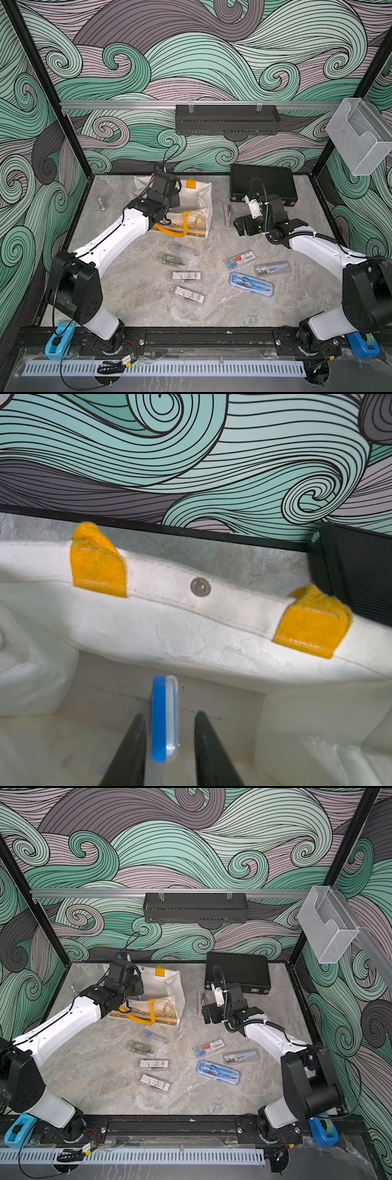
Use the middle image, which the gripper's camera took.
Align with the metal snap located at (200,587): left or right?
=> Right, I think.
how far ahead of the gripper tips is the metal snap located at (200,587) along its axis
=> Roughly 6.5 centimeters.
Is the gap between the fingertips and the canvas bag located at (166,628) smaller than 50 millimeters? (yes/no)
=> No.
